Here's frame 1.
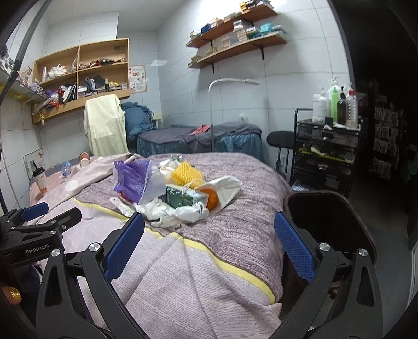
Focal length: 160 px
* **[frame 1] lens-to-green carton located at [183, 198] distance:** 12.0 inches
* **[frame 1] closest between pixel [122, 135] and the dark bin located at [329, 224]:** the dark bin located at [329, 224]
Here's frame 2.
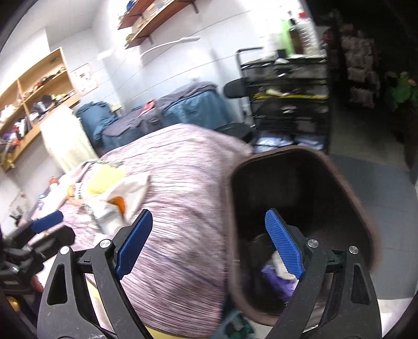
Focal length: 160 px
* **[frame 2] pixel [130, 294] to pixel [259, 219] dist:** 15.2 inches
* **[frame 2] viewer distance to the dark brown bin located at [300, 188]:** 13.2 inches
